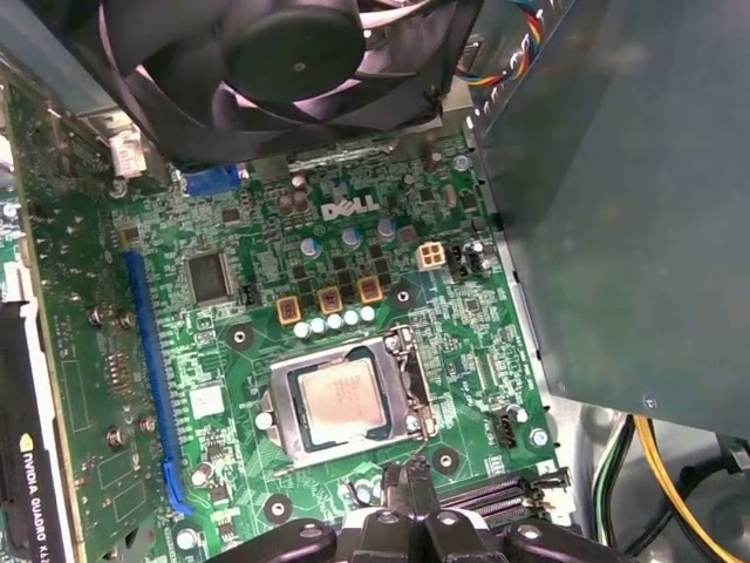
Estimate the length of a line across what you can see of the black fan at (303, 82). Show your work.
Real size ≈ 9.8 cm
Endpoints: (103, 82), (449, 82)
Size in pixels = 449 - 103 = 346 px
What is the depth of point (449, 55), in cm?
13.9
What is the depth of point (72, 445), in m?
0.129
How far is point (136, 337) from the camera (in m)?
0.186
